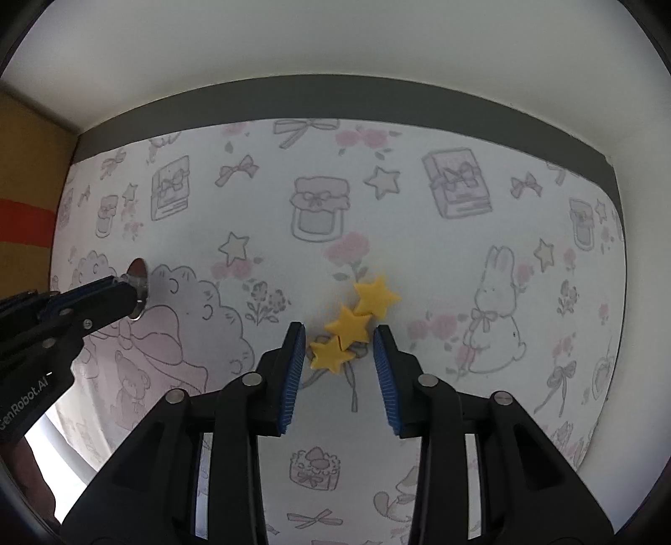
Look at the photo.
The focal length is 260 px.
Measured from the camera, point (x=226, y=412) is 0.062 m away.
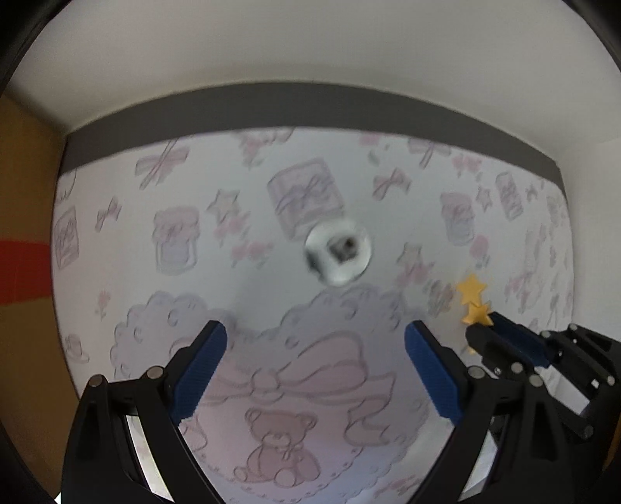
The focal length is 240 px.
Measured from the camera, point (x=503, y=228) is 0.169 m away.
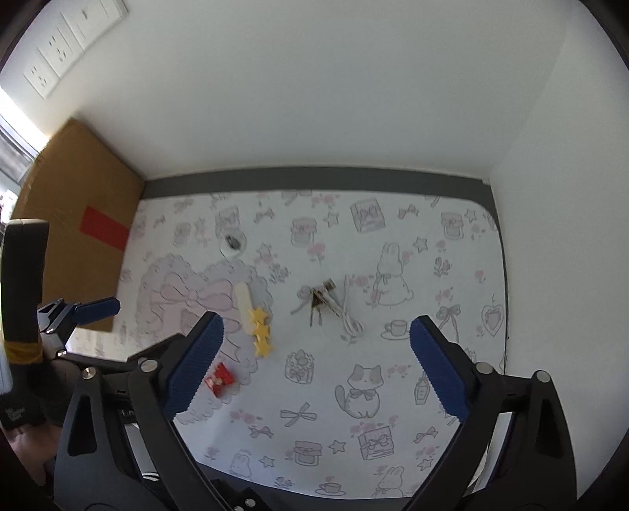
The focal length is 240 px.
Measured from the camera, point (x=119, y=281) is 0.327 m away.
